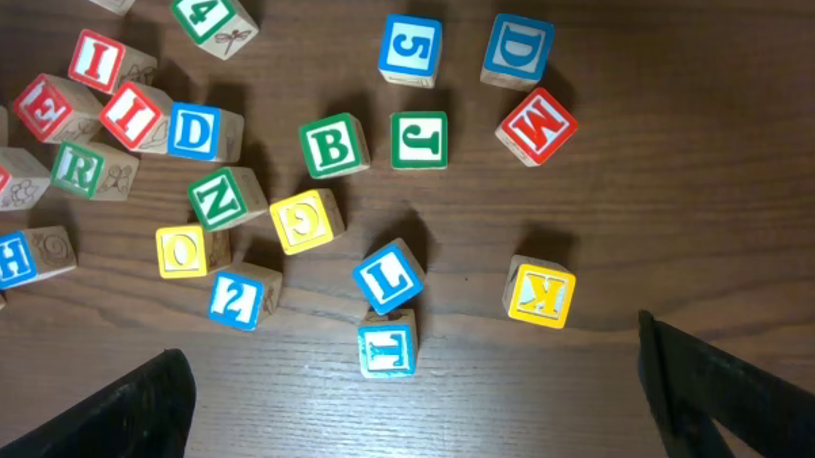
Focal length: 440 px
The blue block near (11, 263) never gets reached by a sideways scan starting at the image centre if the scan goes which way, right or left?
right

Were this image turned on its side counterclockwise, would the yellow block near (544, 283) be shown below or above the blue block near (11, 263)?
above

